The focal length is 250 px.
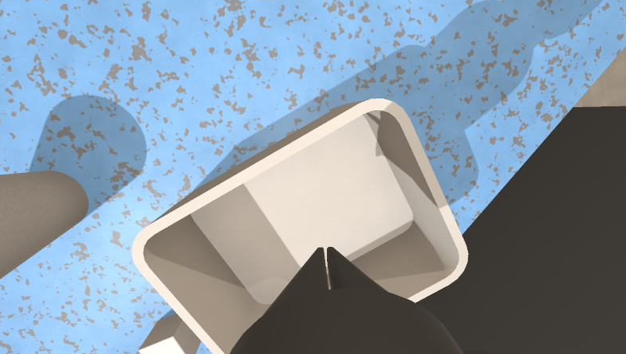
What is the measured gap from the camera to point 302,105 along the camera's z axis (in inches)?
9.21

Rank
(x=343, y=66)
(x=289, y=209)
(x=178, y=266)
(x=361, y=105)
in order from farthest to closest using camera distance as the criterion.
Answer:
(x=289, y=209) > (x=343, y=66) > (x=178, y=266) > (x=361, y=105)

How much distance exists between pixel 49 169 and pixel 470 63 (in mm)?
396

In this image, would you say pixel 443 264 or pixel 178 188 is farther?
pixel 178 188

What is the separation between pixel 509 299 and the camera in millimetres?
522

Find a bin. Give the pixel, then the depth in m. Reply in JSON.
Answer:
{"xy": [300, 211], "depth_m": 0.256}

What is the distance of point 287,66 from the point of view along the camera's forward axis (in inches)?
8.86

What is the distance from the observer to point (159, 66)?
0.718 feet

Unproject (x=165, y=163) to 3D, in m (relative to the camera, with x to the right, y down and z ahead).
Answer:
(-0.136, -0.013, 0.239)

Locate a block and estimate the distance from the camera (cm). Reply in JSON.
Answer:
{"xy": [170, 343], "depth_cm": 24.4}

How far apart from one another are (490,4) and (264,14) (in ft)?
0.659

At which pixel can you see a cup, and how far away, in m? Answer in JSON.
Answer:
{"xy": [25, 217], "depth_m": 0.181}

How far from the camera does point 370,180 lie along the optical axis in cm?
25.3

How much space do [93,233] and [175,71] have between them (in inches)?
6.93

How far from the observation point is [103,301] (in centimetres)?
26.9

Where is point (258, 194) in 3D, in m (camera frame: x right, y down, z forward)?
(-0.053, 0.017, 0.249)

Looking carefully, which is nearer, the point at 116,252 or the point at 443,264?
the point at 443,264

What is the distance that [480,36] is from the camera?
0.229 m

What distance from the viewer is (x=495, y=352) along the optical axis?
1.614 feet

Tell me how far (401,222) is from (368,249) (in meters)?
0.046
